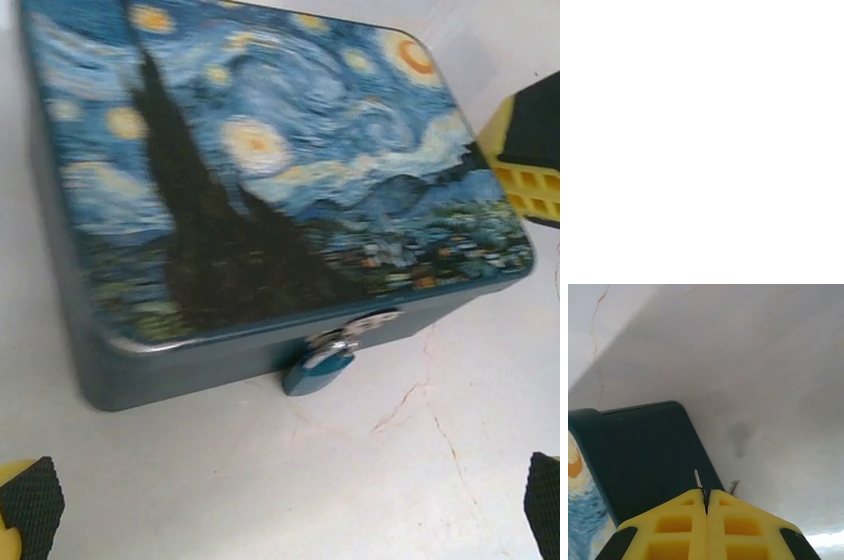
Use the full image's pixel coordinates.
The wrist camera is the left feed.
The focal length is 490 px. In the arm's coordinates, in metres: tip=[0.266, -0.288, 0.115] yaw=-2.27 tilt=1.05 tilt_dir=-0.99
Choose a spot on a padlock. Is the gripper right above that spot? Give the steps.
Padlock: pixel (320, 363)
Where the gripper would land: (171, 523)
Offset right in the picture: about 0.045 m
Offset up in the picture: about 0.056 m
Picture right, in the arm's axes = (cos(yaw), sin(yaw)) = (cos(-2.27), sin(-2.27)) = (-0.644, -0.765)
Picture up, in the arm's axes = (-sin(yaw), cos(yaw)) = (0.765, -0.644)
Move = offset right * picture right + offset up * picture up = 0.045 * (-0.644, -0.765) + 0.056 * (0.765, -0.644) = (0.014, -0.070) m
New position = tip + move = (0.266, -0.288) + (0.014, -0.070) = (0.280, -0.358) m
Length of the move = sqrt(0.014^2 + (-0.070)^2) = 0.071 m
Lined up (within 0.02 m)? 0.071 >= 0.02, so no
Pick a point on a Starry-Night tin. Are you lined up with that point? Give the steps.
Starry-Night tin: pixel (257, 188)
Where the gripper would land: (171, 523)
Offset right in the picture: about -0.001 m
Offset up in the picture: about 0.088 m
Picture right, in the arm's axes = (cos(yaw), sin(yaw)) = (cos(-2.27), sin(-2.27)) = (-0.644, -0.765)
Picture up, in the arm's axes = (-sin(yaw), cos(yaw)) = (0.765, -0.644)
Move = offset right * picture right + offset up * picture up = -0.001 * (-0.644, -0.765) + 0.088 * (0.765, -0.644) = (0.068, -0.056) m
New position = tip + move = (0.266, -0.288) + (0.068, -0.056) = (0.334, -0.344) m
Length of the move = sqrt(0.068^2 + (-0.056)^2) = 0.088 m
Lined up (within 0.02 m)? 0.088 >= 0.02, so no
